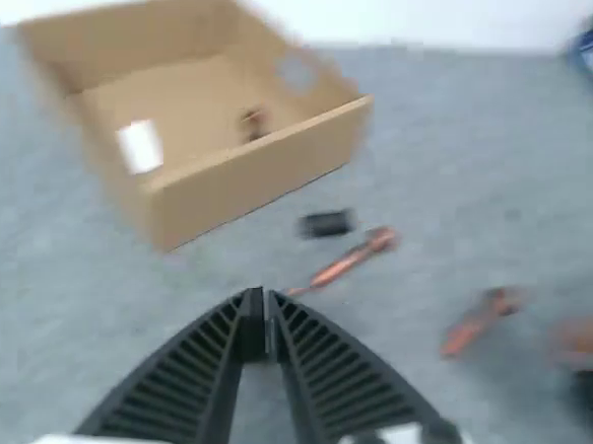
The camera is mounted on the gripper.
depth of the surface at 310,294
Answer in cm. The camera is 30.0 centimeters from the surface at 310,294.
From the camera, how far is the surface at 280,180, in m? That's 0.332 meters.
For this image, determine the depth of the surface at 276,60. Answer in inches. Depth: 16.2 inches.
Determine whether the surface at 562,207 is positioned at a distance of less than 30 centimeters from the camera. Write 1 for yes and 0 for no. 0
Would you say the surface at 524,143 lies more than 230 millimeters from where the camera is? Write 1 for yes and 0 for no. 1
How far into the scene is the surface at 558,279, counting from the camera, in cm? Looks like 35.4 centimeters.
